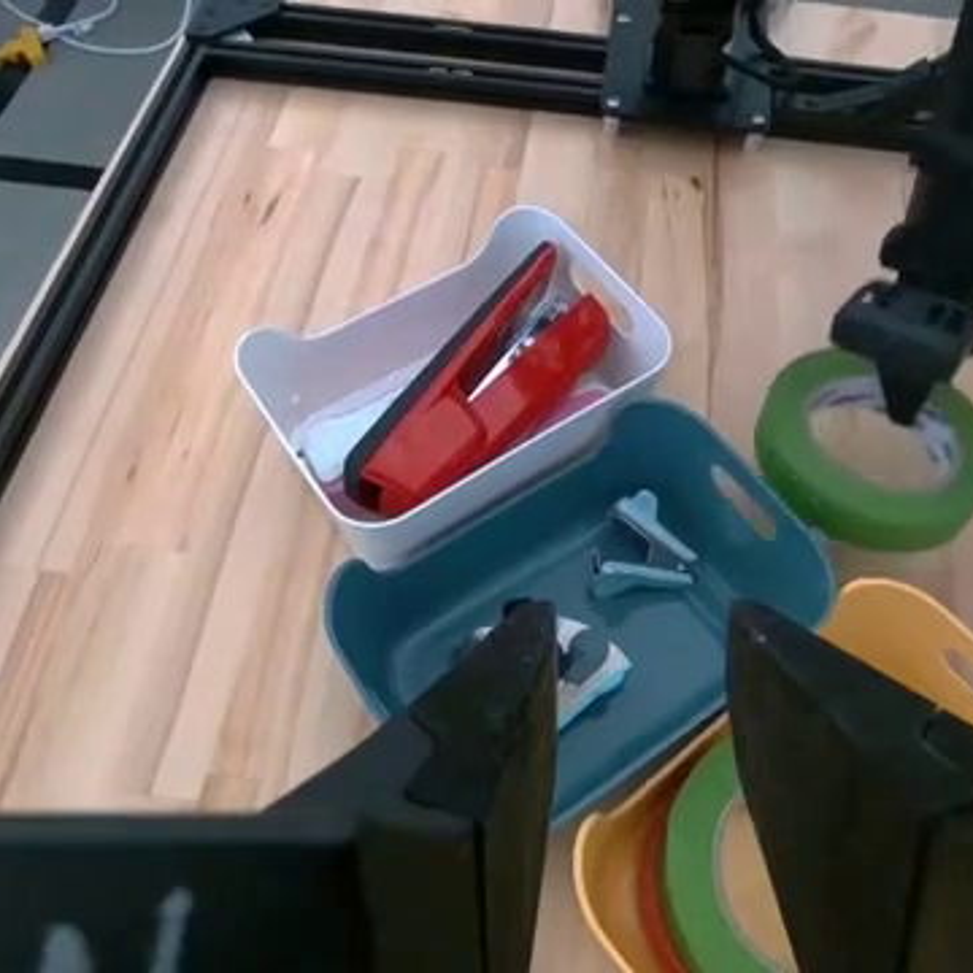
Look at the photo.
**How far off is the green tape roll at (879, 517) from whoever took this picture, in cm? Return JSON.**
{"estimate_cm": 41.5}

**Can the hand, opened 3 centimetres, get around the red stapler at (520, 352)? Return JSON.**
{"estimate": false}

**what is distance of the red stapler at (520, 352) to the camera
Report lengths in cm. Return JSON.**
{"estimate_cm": 46.3}

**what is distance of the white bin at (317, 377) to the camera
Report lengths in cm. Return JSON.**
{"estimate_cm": 47.9}

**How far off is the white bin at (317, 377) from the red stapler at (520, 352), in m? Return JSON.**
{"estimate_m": 0.114}

